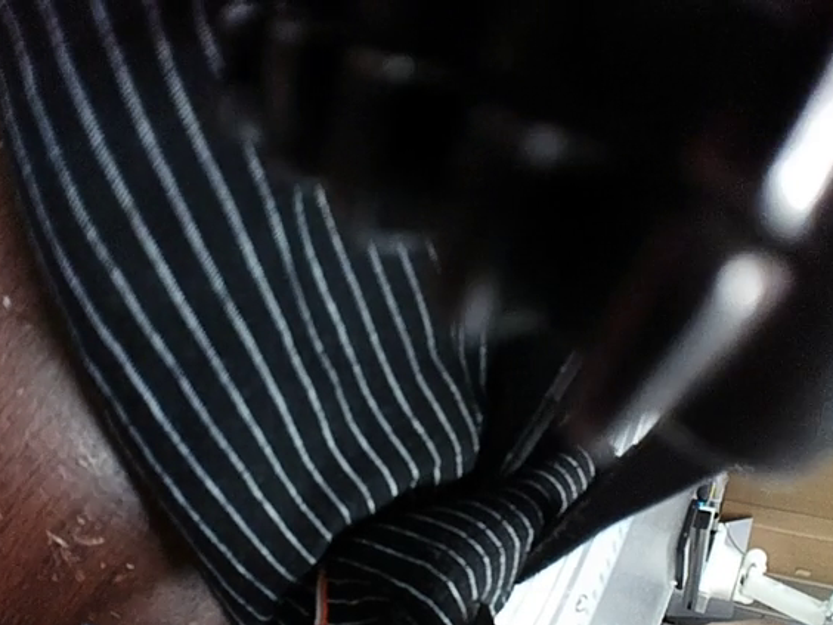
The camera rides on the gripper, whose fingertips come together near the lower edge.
Relative to where the gripper currently aims, the striped fabric at <285, 384> lies 2.7 cm left and 4.9 cm up.
The fingertips would draw even with the striped fabric at <285, 384> after a forward move of 1.2 cm.
